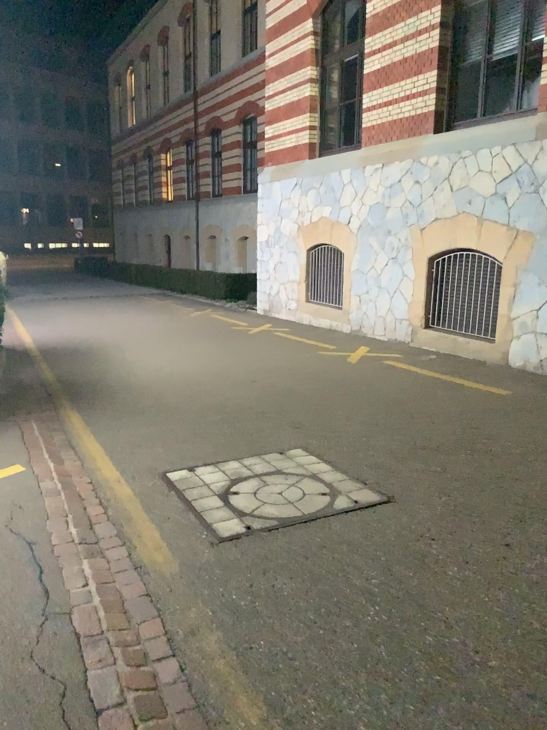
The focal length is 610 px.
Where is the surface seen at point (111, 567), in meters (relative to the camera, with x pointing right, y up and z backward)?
(-0.75, -0.98, -2.84)

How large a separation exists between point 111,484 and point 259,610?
167 centimetres

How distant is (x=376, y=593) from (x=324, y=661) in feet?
1.63

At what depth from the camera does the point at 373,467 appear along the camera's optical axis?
407 cm

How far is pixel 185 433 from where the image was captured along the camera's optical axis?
477 centimetres

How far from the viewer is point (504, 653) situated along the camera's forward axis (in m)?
2.26

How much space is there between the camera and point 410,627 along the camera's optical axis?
2414mm

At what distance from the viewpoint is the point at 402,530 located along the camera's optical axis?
3.21 metres

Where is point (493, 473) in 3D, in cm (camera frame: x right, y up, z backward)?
(144, -76, -397)

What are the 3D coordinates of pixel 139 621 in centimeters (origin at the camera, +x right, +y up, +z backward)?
(-53, -106, -244)

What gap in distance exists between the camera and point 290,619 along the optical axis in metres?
2.48

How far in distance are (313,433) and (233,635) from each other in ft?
8.11

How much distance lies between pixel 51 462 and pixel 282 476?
162cm

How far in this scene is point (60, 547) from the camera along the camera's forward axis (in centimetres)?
301

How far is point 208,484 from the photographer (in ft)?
12.5

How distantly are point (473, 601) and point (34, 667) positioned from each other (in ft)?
5.72

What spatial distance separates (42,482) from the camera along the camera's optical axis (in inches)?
151
